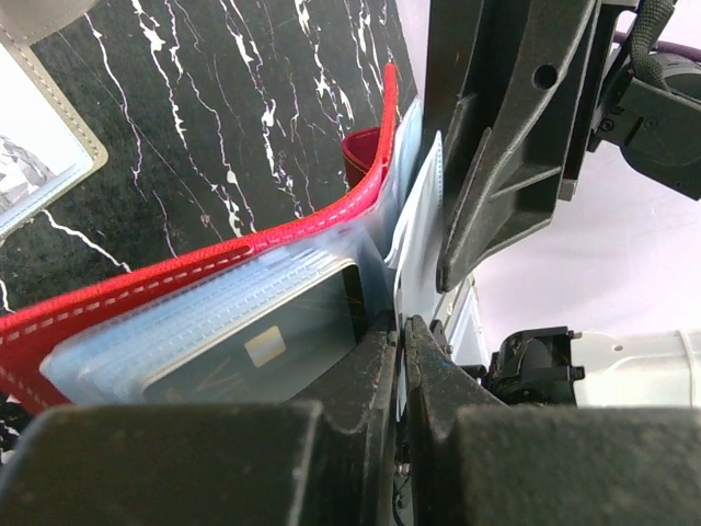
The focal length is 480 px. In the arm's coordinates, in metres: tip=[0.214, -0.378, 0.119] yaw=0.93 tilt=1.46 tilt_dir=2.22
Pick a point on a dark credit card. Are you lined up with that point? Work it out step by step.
Dark credit card: at (263, 345)
Going straight down, the gripper lands at: (145, 349)
Error right in the picture: about -0.043 m, ignoring height (the point only appears right of the landing spot because of the viewpoint)
Error up in the picture: about -0.014 m
Picture right, in the arm's axes = (cos(yaw), sin(yaw)) = (cos(0.93), sin(0.93)) = (0.598, 0.802)
Picture up, in the arm's axes = (-sin(yaw), cos(yaw)) = (-0.802, 0.598)
Move = error right * picture right + error up * picture up = -0.043 * (0.598, 0.802) + (-0.014) * (-0.802, 0.598) = (-0.014, -0.043) m
New position = tip + move = (0.214, -0.378) + (-0.014, -0.043) = (0.200, -0.421) m
Distance to move = sqrt((-0.014)^2 + (-0.043)^2) = 0.045 m
Lined up (within 0.02 m)? 0.045 >= 0.02, so no
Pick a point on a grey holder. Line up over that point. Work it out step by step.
Grey holder: at (68, 104)
Going straight down, the gripper lands at: (145, 349)
Error right in the picture: about -0.057 m
Error up in the picture: about 0.073 m
Picture right, in the arm's axes = (cos(yaw), sin(yaw)) = (cos(0.93), sin(0.93)) = (0.598, 0.802)
Picture up, in the arm's axes = (-sin(yaw), cos(yaw)) = (-0.802, 0.598)
Move = error right * picture right + error up * picture up = -0.057 * (0.598, 0.802) + 0.073 * (-0.802, 0.598) = (-0.093, -0.002) m
New position = tip + move = (0.214, -0.378) + (-0.093, -0.002) = (0.121, -0.380) m
Distance to move = sqrt((-0.093)^2 + (-0.002)^2) = 0.093 m
Already lined up (within 0.02 m)? 0.093 >= 0.02, so no
